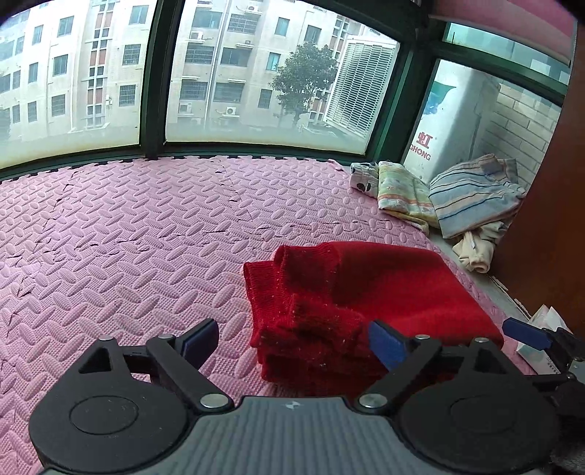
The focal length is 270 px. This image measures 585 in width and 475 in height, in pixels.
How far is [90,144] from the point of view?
0.432 metres

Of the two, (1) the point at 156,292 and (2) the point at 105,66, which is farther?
(2) the point at 105,66

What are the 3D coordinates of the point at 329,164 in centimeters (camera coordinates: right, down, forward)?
(8.8, -23.2, 64.2)

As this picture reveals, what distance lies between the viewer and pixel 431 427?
47 millimetres

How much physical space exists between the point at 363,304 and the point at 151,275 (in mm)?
205

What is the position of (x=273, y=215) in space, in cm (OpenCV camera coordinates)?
(-3.0, -6.1, 39.0)

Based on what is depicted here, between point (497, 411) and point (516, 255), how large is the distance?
46.0 cm

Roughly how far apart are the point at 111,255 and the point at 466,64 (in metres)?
0.837

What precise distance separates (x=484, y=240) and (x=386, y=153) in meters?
0.423

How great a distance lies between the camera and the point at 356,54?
0.536 meters

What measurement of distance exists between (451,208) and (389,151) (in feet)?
1.116

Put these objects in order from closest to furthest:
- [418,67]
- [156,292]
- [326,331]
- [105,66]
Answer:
[326,331], [156,292], [105,66], [418,67]

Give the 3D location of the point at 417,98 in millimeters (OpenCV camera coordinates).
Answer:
(352, -457, 622)

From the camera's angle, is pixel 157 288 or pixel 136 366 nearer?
pixel 136 366

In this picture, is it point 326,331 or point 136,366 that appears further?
point 326,331

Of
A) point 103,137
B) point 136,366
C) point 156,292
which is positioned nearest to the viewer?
point 136,366

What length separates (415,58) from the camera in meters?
0.536

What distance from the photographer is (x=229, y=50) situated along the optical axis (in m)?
0.436

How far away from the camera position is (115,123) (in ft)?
1.426

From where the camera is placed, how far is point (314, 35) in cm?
47.0

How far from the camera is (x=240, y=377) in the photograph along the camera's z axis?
0.636 ft

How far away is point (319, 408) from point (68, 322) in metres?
0.243

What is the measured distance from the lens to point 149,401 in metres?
0.055
